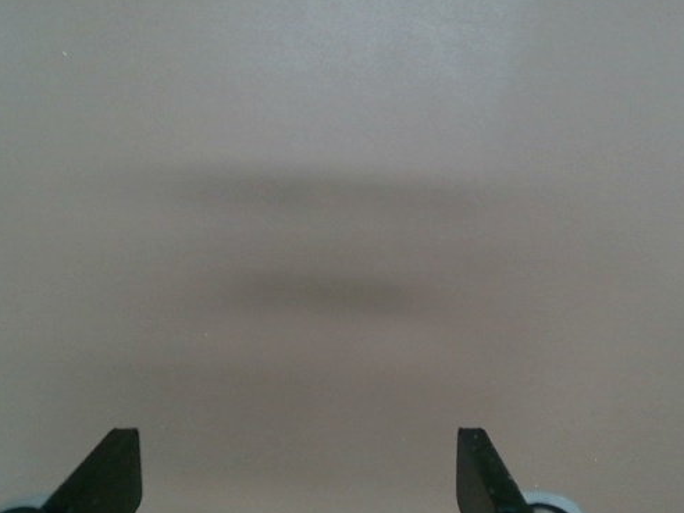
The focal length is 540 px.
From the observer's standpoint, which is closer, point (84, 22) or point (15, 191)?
point (84, 22)

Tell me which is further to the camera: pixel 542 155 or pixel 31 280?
pixel 31 280

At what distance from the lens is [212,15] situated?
443 mm

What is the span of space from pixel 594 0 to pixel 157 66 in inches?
14.52

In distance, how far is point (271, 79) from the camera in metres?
0.457

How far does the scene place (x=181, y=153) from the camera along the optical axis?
0.477 m

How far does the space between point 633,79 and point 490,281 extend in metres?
0.210

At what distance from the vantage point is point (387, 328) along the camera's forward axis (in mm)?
520

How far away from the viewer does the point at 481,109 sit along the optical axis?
0.459m

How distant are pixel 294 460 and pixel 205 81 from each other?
1.264ft

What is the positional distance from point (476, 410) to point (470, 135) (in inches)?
10.65

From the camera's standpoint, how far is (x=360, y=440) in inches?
21.89

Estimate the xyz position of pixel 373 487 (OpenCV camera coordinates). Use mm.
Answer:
(33, 241, 572)

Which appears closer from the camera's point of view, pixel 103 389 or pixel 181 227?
pixel 181 227

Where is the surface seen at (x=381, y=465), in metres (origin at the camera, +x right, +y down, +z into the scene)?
(0.041, 0.215, 0.564)

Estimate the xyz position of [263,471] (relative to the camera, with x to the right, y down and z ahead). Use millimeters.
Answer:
(-83, 225, 571)

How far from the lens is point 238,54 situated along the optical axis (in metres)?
0.451

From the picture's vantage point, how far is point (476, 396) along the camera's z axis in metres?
0.539

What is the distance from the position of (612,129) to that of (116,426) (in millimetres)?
556

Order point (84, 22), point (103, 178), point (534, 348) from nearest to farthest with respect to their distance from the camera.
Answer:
point (84, 22), point (103, 178), point (534, 348)

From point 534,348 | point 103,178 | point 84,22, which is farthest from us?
point 534,348

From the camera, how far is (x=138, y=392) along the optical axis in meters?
0.548

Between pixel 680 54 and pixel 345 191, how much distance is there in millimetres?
302
